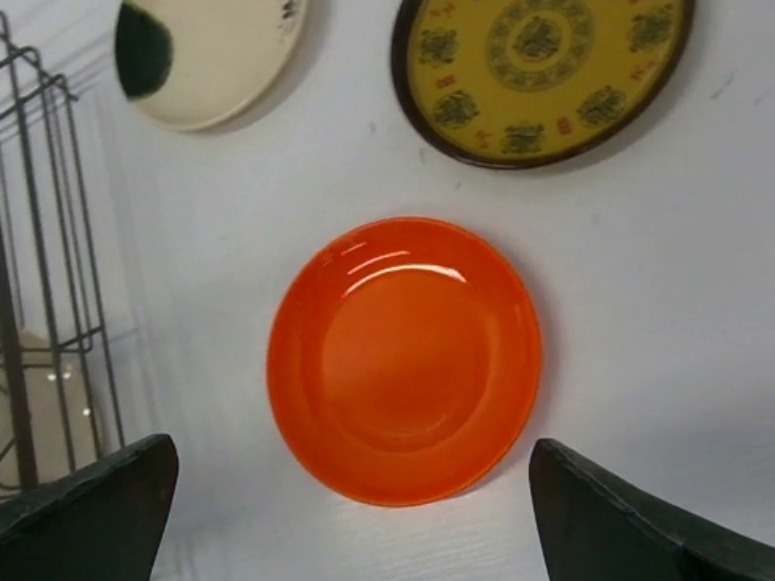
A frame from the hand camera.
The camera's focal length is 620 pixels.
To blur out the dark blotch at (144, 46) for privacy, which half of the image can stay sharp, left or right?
Right
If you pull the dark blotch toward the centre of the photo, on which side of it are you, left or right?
Right
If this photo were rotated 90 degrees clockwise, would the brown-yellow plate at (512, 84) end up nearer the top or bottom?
Bottom
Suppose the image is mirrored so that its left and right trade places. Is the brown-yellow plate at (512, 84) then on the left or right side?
Left
